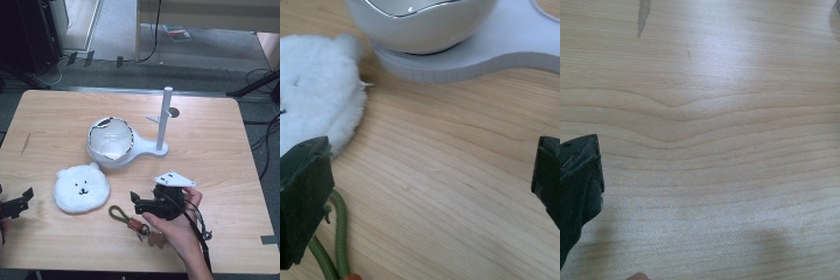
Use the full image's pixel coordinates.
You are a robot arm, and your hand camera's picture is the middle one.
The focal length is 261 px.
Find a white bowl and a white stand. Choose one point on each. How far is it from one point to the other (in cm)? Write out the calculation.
White bowl: at (421, 16), depth ≈ 17.2 cm
White stand: at (528, 49), depth ≈ 21.3 cm
Difference across the image ≈ 9.0 cm
Depth difference = 21.3 - 17.2 = 4.1 cm
Distance = √(difference across the image² + depth difference²) = √(9.0² + 4.1²) = 9.9 cm
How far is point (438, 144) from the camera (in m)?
0.194
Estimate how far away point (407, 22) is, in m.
0.175
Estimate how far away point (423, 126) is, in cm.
20.6
